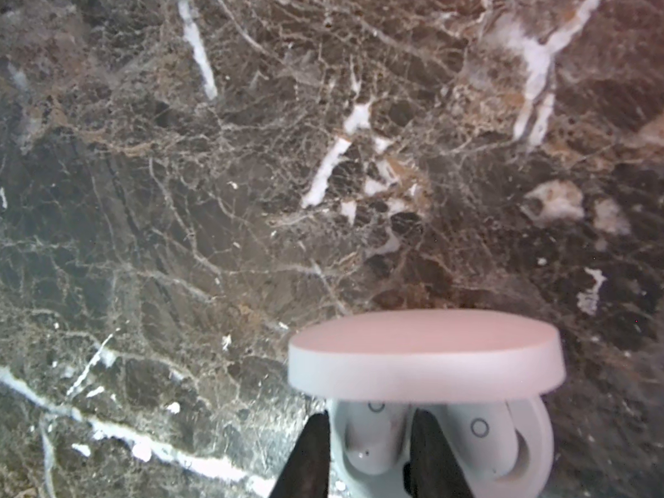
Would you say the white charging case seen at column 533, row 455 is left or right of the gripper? I'm going with right.
